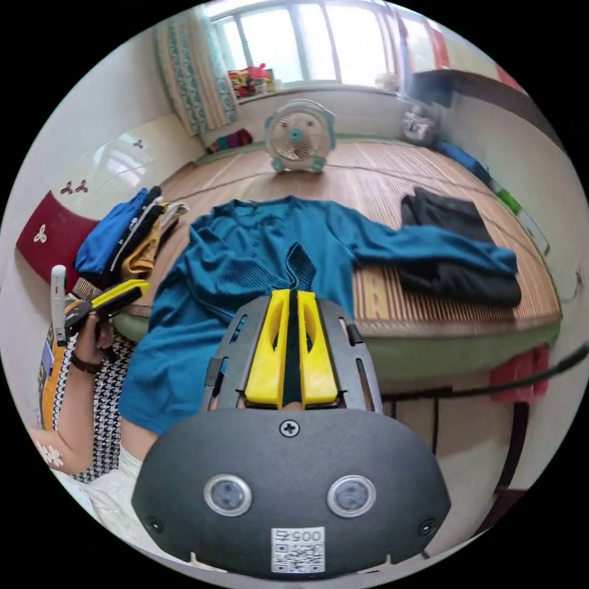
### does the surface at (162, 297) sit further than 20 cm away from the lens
Yes.

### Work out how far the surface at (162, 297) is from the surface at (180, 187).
95.2 cm.

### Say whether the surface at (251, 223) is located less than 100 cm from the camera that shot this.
Yes.

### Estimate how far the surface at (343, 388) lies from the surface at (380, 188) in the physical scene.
57.9 cm.

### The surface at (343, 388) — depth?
6.1 cm.

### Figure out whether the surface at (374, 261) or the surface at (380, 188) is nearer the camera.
The surface at (374, 261).

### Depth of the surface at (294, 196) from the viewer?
42.5 cm.

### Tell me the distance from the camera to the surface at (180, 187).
81.6 cm.

